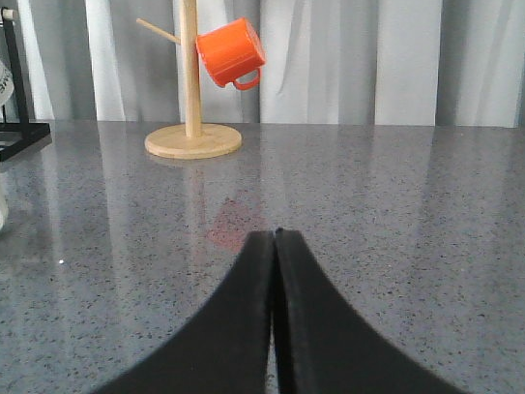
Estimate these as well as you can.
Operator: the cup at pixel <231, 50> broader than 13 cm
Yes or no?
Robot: No.
